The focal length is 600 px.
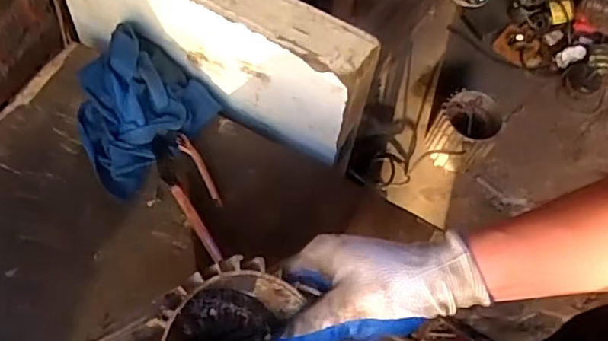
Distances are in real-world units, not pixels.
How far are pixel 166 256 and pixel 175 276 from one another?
0.02 metres

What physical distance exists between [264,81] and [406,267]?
0.27 m

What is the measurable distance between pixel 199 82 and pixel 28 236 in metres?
0.23

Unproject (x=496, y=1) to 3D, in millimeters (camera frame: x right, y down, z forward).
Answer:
(445, -390, 1379)

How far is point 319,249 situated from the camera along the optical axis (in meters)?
0.41

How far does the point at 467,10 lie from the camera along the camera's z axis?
139.1 centimetres

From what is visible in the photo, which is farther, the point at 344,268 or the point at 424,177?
the point at 424,177

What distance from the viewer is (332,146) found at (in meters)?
0.62

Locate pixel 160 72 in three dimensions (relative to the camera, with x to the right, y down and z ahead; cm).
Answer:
(-14.3, -9.8, 59.4)

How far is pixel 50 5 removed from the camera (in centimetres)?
81.8

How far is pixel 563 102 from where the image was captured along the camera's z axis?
53.74 inches

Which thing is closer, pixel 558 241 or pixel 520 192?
pixel 558 241

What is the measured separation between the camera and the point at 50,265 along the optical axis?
545mm

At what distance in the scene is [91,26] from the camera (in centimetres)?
66.1

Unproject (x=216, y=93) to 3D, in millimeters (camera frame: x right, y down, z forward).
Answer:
(-94, -83, 641)

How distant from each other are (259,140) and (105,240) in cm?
18.2

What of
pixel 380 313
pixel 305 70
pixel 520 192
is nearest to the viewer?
pixel 380 313

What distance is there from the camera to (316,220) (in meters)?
0.58

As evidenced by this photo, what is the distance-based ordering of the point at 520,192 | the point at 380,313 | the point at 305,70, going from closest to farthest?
1. the point at 380,313
2. the point at 305,70
3. the point at 520,192

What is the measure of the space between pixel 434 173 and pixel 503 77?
0.28 meters

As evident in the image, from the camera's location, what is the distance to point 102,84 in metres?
0.57

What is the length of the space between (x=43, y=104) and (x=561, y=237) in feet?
1.61

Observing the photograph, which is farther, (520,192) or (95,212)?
(520,192)
